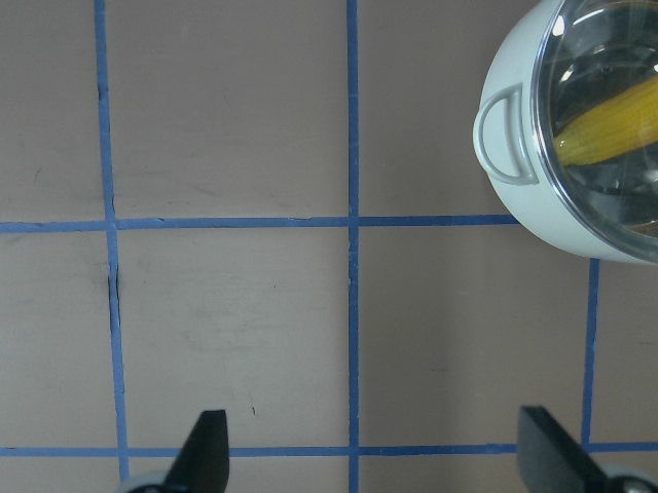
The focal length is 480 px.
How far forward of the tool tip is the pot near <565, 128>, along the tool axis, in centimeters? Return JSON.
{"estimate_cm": 24.3}
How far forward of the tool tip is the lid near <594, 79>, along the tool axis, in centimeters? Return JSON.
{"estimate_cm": 27.1}
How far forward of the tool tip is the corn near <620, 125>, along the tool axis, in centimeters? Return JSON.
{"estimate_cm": 22.5}
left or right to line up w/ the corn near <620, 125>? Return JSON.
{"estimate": "right"}
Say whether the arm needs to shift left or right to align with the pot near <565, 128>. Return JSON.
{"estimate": "right"}
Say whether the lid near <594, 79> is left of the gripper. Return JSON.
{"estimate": false}
